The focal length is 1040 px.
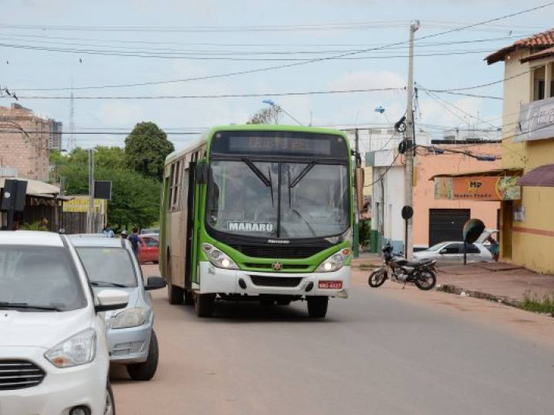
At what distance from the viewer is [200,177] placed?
18.6 metres

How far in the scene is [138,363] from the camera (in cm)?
1145

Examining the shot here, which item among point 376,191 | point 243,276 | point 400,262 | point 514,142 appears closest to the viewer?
point 243,276

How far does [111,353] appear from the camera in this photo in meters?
10.9

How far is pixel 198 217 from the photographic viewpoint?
18.8 meters

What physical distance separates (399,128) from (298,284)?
25.3 meters

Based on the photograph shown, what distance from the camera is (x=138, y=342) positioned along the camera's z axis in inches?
441

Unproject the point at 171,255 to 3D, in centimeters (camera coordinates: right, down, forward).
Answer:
(-241, 110, 2364)

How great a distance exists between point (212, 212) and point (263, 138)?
67.7 inches

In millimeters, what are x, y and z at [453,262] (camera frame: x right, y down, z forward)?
(7677, 2378, 45319)

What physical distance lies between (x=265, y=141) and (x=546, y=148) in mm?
19454

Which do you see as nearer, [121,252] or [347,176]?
[121,252]

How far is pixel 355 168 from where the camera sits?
1905cm

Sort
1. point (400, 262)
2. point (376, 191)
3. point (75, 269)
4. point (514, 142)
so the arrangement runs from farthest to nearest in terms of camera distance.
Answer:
point (376, 191) > point (514, 142) > point (400, 262) > point (75, 269)

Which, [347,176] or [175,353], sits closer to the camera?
[175,353]

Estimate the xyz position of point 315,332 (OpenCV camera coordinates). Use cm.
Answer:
(65, 208, 1721)

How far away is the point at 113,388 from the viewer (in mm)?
11046

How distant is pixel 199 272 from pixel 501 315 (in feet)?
23.3

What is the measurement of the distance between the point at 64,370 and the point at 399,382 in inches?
210

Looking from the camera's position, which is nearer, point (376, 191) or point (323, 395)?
point (323, 395)

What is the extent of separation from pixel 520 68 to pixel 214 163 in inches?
894

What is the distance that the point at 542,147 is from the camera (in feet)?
119

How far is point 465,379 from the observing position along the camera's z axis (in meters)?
11.8
